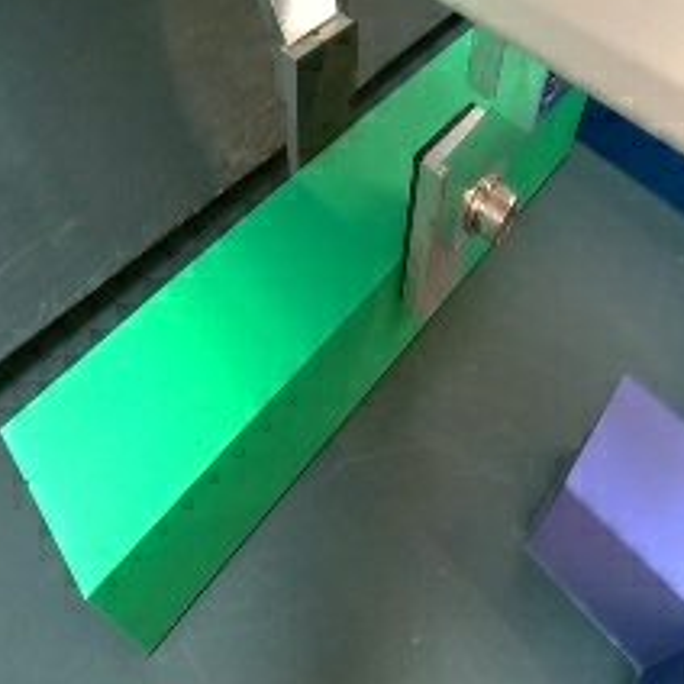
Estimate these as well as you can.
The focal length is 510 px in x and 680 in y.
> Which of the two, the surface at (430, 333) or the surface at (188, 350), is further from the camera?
surface at (430, 333)
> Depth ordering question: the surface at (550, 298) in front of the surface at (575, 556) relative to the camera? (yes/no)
No
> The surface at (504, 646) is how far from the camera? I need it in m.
0.123
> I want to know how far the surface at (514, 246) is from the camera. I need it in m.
0.183
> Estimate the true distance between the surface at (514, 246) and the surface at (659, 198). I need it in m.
0.065
